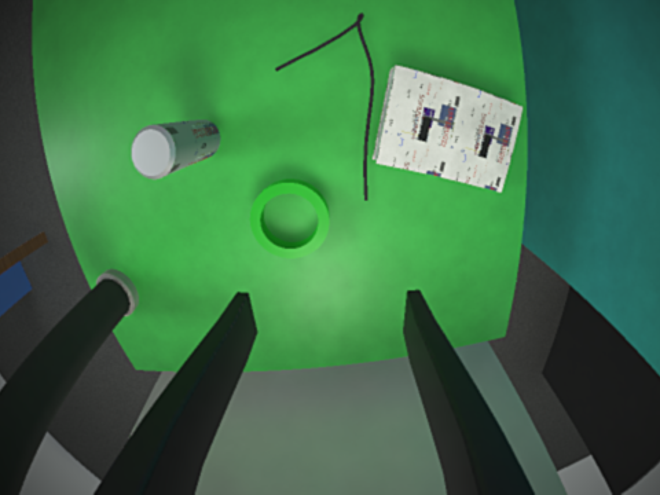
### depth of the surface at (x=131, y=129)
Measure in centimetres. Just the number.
36.0

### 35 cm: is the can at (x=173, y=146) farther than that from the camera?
no

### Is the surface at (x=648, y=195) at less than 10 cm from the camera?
no

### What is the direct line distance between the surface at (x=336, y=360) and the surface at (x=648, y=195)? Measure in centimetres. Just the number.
65.6

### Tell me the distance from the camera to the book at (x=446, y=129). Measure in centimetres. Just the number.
33.1

